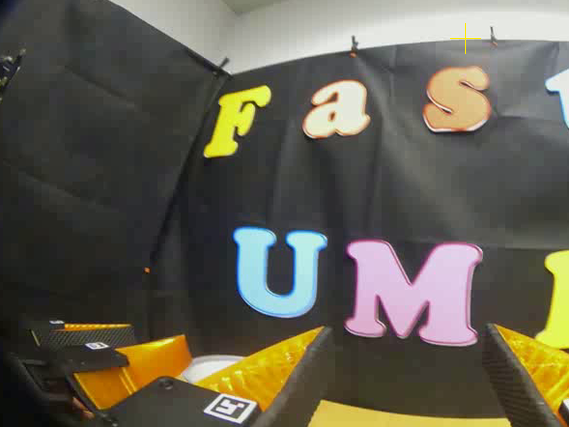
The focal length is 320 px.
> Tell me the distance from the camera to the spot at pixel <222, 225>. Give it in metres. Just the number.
1.66
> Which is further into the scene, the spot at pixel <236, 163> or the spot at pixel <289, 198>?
spot at pixel <236, 163>
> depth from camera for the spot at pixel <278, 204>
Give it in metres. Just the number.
1.48
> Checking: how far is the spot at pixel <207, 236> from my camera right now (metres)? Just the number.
1.70
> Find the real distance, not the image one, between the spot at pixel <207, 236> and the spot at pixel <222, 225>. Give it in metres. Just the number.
0.13
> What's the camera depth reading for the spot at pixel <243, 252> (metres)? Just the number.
1.55
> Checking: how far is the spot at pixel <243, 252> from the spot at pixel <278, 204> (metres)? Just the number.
0.33
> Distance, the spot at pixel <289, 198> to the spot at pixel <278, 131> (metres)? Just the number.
0.44
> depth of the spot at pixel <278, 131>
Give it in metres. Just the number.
1.61
